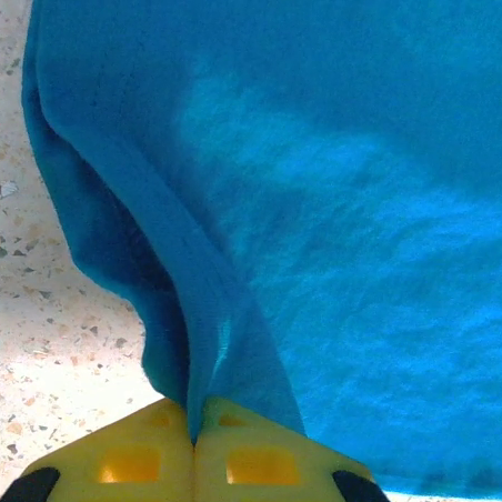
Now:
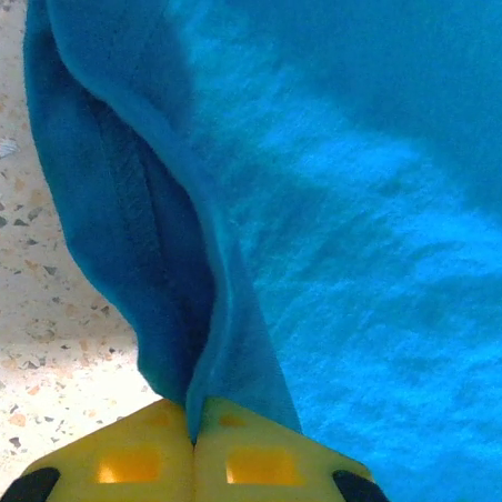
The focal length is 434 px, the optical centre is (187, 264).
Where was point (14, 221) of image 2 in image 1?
[14, 252]
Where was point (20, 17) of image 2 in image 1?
[21, 79]
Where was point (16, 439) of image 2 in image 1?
[13, 446]
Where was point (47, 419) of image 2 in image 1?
[41, 428]
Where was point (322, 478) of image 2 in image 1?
on the gripper
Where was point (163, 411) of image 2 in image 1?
on the gripper
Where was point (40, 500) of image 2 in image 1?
on the gripper
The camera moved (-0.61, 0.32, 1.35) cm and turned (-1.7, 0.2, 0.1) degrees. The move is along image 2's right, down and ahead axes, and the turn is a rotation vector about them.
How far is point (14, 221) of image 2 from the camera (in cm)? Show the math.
Match in image 1: (14, 252)
Lens distortion: small
Corrected for the turn = (14, 252) rotated by (1.7, -0.2, -0.1) degrees = (12, 239)
Parallax in y = 239 - 221 = 18 px
Pixels from centre = 239 - 264 = -25 px
Depth = (focal length * move down - pixels from centre * move ahead) / parallax = (434 * 0.32 - (-25) * 1.35) / 18 = (138.88 - (-33.75)) / 18 = 172.63 / 18 = 9.6 cm
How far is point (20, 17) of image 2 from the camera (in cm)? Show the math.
Match in image 1: (21, 79)
Lens distortion: small
Corrected for the turn = (21, 79) rotated by (1.7, -0.2, -0.1) degrees = (17, 64)
Parallax in y = 64 - 17 = 47 px
Pixels from centre = 64 - 264 = -200 px
Depth = (focal length * move down - pixels from centre * move ahead) / parallax = (434 * 0.32 - (-200) * 1.35) / 47 = (138.88 - (-270)) / 47 = 408.88 / 47 = 8.7 cm
